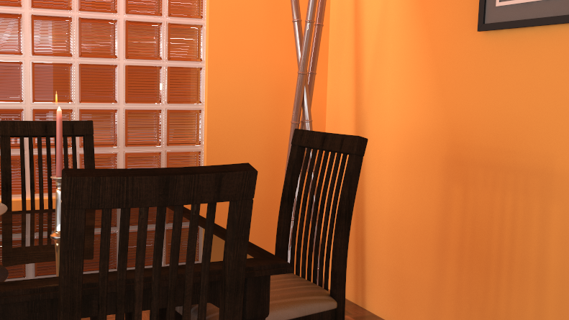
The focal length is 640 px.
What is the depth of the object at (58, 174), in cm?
140.6
